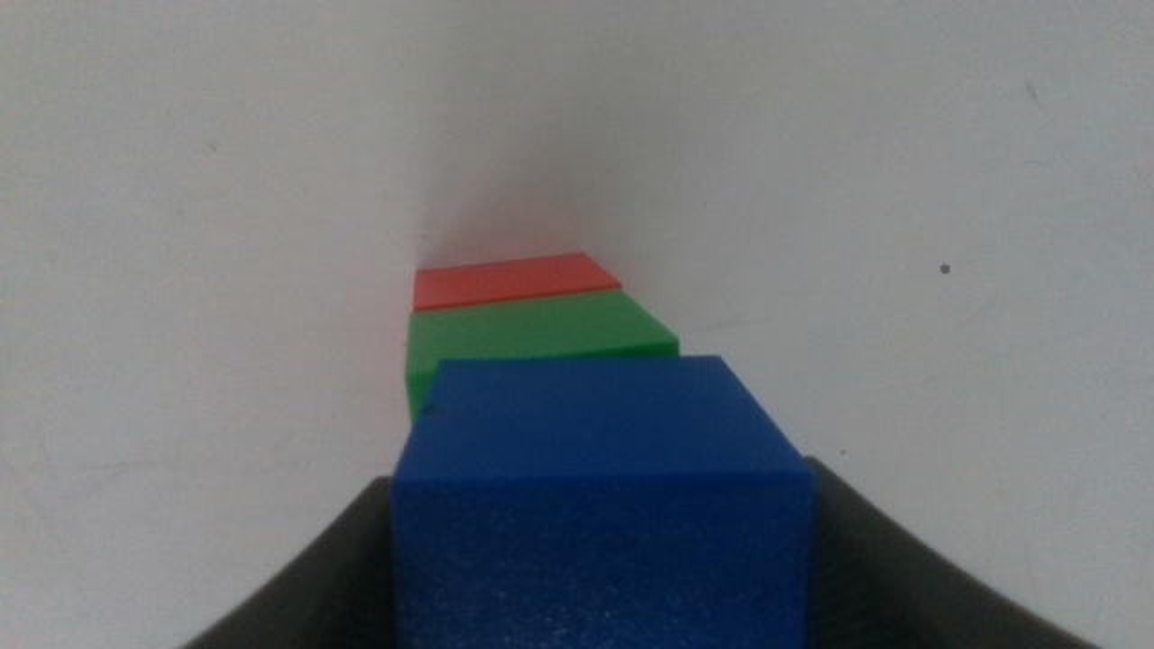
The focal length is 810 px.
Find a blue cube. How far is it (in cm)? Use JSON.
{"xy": [603, 480], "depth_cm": 10.2}
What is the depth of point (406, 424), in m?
0.245
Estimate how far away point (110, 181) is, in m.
0.218
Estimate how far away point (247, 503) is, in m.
0.242
